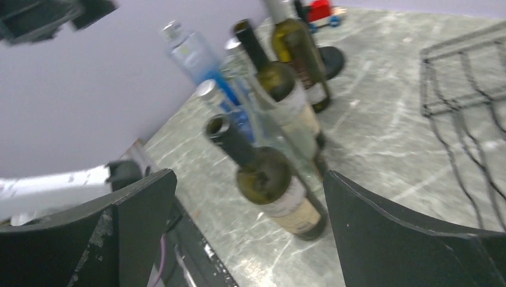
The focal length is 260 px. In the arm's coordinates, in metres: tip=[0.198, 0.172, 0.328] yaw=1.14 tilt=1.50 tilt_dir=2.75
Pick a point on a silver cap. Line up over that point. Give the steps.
Silver cap: at (171, 31)
Going straight down, the gripper lands at: (354, 268)
Gap right in the picture ≈ -0.165 m
Gap up in the picture ≈ 0.311 m
Picture right, in the arm's axes = (cos(yaw), sin(yaw)) = (cos(1.14), sin(1.14)) = (0.418, 0.909)
Picture up, in the arm's axes = (-sin(yaw), cos(yaw)) = (-0.909, 0.418)
Move = gap right · picture right + gap up · picture up = -0.165 · (0.418, 0.909) + 0.311 · (-0.909, 0.418) = (-0.352, -0.020) m
New position = tip + move = (0.198, 0.172) + (-0.352, -0.020) = (-0.154, 0.152) m
Length of the move = √((-0.352)² + (-0.020)²) = 0.353 m
Lined up already (within 0.02 m)? 0.353 ≥ 0.02, so no
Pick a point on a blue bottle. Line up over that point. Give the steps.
Blue bottle: at (190, 52)
Going straight down, the gripper lands at: (354, 268)
Gap right in the picture ≈ -0.159 m
Gap up in the picture ≈ 0.305 m
Picture right, in the arm's axes = (cos(yaw), sin(yaw)) = (cos(1.14), sin(1.14)) = (0.418, 0.909)
Picture up, in the arm's axes = (-sin(yaw), cos(yaw)) = (-0.909, 0.418)
Move = gap right · picture right + gap up · picture up = -0.159 · (0.418, 0.909) + 0.305 · (-0.909, 0.418) = (-0.344, -0.017) m
New position = tip + move = (0.198, 0.172) + (-0.344, -0.017) = (-0.146, 0.155) m
Length of the move = √((-0.344)² + (-0.017)²) = 0.344 m
Lined up already (within 0.02 m)? 0.344 ≥ 0.02, so no
